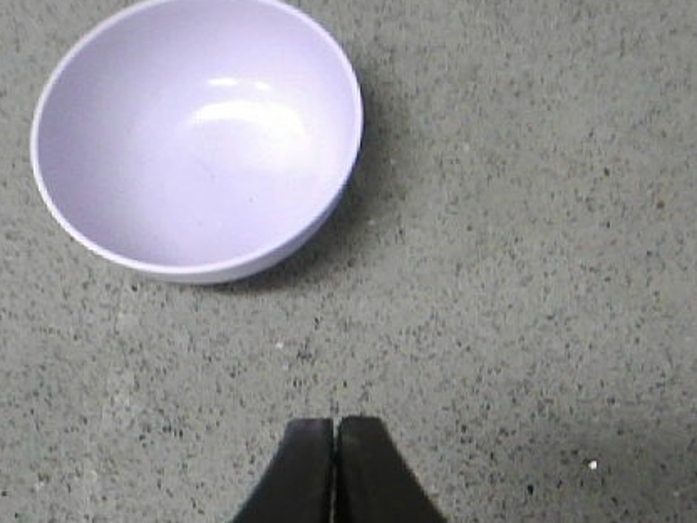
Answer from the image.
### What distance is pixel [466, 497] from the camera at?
322 mm.

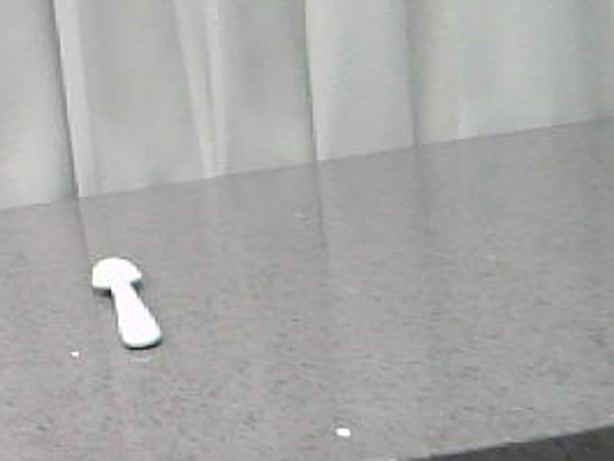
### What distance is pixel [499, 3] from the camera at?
1123 mm.

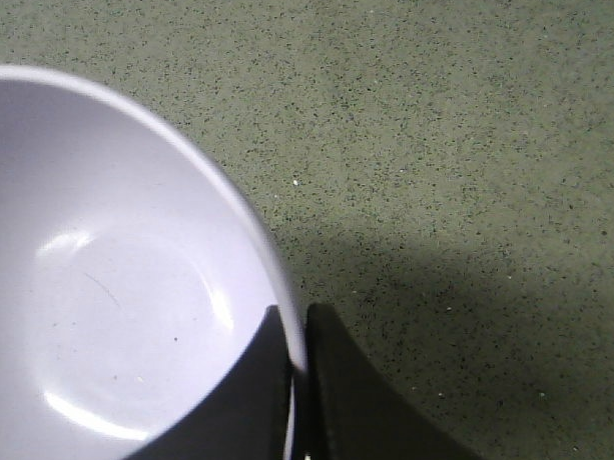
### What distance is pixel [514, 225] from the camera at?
357 mm.

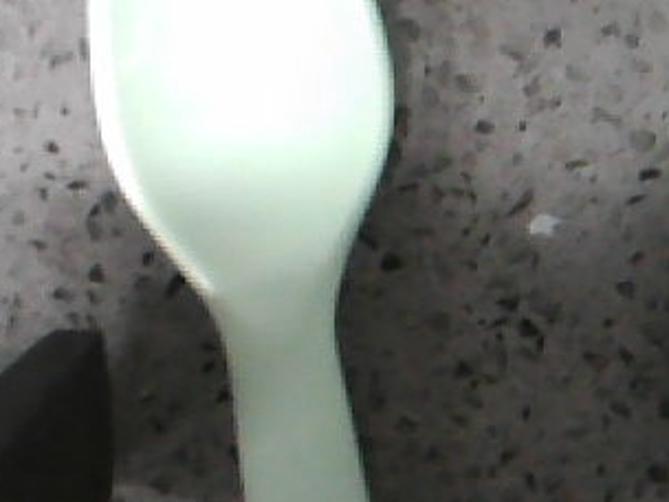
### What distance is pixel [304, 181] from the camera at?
119 mm.

